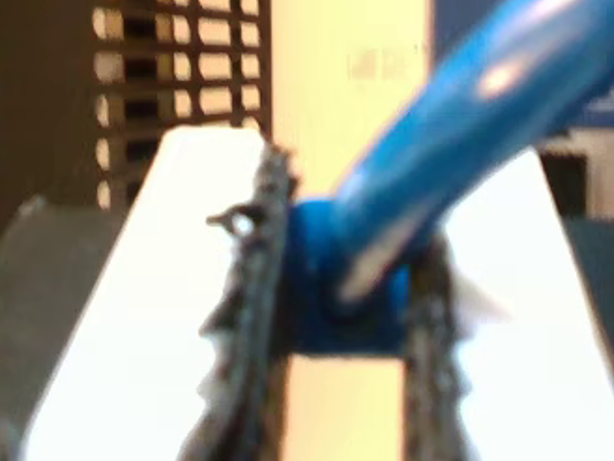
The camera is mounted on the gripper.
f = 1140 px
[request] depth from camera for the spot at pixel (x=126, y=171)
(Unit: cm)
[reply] 42.9
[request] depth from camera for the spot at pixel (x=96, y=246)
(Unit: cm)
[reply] 9.0
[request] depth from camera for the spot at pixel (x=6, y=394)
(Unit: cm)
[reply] 7.3
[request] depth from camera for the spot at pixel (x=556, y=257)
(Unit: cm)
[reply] 8.7
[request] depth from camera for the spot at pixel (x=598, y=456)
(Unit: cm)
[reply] 6.6
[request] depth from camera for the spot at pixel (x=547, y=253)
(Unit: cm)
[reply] 8.7
